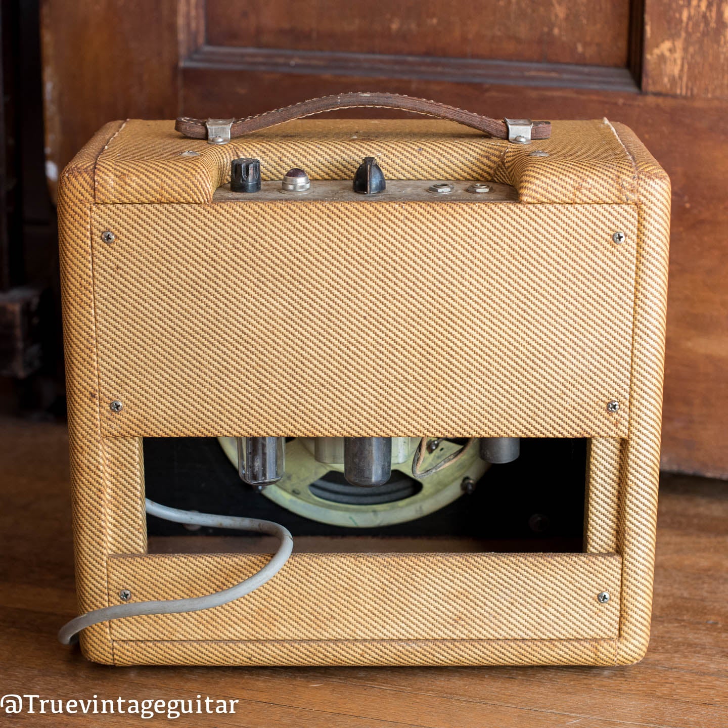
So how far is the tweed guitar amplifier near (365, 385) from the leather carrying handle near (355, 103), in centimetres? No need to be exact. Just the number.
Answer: 17
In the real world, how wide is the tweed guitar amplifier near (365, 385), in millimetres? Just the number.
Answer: 340
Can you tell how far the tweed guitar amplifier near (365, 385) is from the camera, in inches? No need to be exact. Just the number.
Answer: 37
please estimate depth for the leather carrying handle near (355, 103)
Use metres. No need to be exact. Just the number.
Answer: 0.98
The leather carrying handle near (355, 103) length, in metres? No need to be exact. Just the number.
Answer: 0.22
